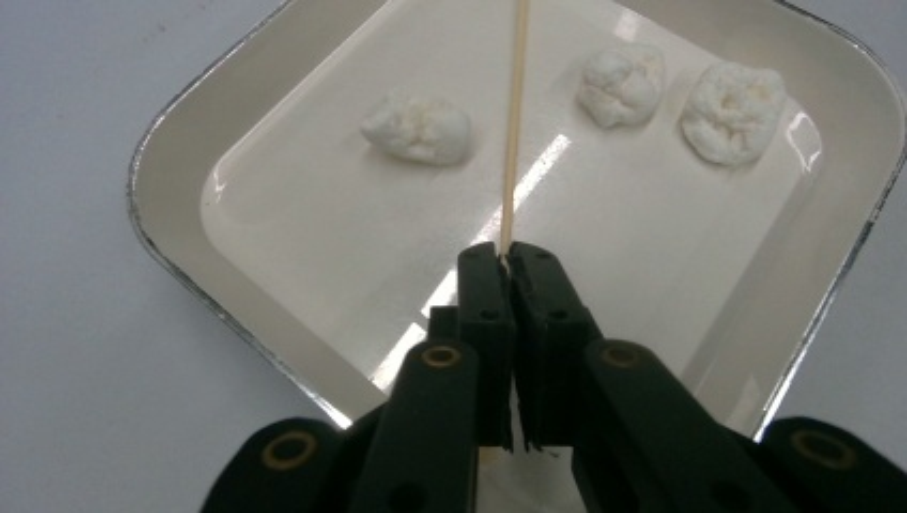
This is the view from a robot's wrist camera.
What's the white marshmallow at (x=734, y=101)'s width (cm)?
approximately 2.2 cm

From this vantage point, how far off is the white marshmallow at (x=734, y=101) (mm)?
approximately 121 mm

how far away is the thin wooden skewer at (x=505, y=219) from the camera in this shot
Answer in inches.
approximately 4.8 in

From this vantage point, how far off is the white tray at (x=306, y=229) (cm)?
approximately 12.1 cm

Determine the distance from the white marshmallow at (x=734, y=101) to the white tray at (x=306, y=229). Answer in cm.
approximately 11.8 cm

